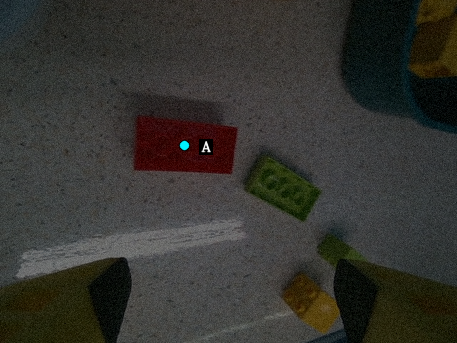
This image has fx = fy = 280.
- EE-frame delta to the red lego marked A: Left by 3.0 cm; up by 0.8 cm; forward by 9.4 cm.
